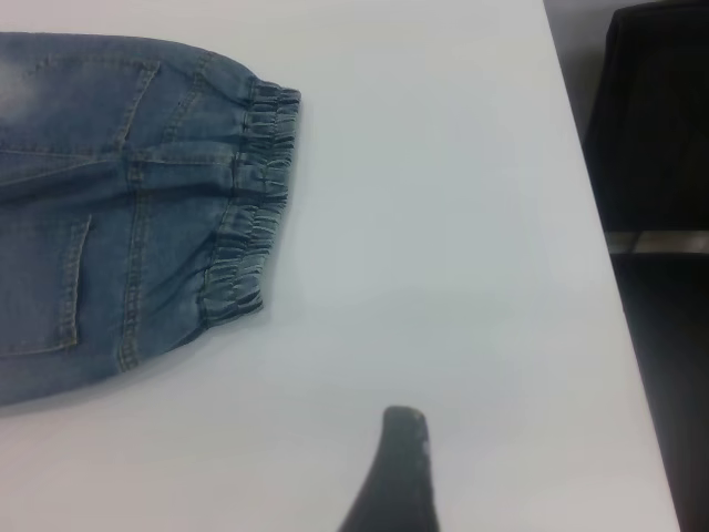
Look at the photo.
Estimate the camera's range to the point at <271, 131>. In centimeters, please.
54.3

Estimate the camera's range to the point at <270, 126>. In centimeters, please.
54.6

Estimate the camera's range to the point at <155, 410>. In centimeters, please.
42.7

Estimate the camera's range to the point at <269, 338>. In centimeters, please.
45.1

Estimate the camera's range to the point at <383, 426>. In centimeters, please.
41.5

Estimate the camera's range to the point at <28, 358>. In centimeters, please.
44.1

